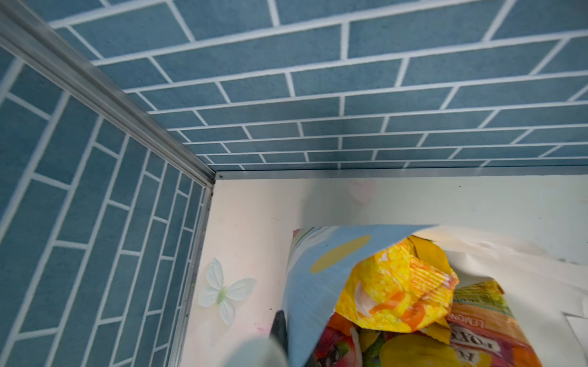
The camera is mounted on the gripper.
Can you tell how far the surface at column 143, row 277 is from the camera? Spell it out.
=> fourteen inches
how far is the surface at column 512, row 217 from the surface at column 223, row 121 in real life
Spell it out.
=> nineteen inches
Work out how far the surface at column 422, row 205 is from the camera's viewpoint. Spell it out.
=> fourteen inches
